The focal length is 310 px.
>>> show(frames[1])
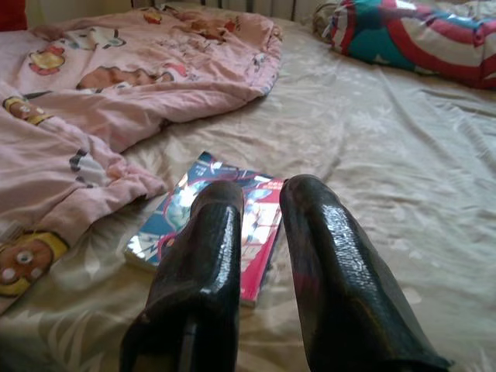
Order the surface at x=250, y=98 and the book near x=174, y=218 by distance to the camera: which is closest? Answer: Closer: the book near x=174, y=218
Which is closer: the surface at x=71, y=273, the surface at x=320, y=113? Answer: The surface at x=71, y=273, I think.
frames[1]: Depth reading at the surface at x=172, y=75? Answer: Somewhere near 26.9 inches.
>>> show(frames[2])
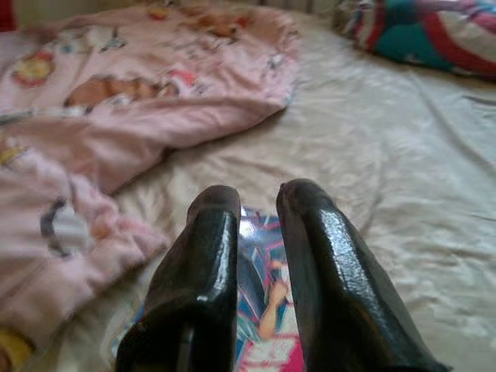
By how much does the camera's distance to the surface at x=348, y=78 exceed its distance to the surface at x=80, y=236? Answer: It's 19.4 inches deeper.
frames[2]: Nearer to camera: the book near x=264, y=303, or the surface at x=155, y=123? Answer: the book near x=264, y=303
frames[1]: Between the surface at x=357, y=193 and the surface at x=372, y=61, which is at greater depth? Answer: The surface at x=372, y=61, by depth.
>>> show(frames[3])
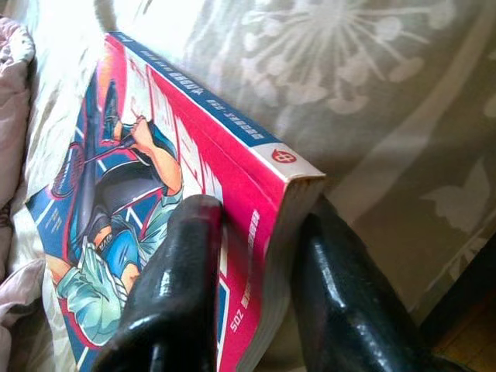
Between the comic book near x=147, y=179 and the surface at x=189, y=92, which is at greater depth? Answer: It's the comic book near x=147, y=179.
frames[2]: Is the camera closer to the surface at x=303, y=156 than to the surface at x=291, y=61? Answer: Yes
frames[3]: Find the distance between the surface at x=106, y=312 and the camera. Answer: I'd estimate 6.5 inches.
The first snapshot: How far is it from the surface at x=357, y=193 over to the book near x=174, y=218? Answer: Looks like 10.8 inches.
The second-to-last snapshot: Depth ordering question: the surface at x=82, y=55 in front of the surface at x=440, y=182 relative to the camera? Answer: No
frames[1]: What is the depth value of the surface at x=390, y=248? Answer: That's 15.2 inches.
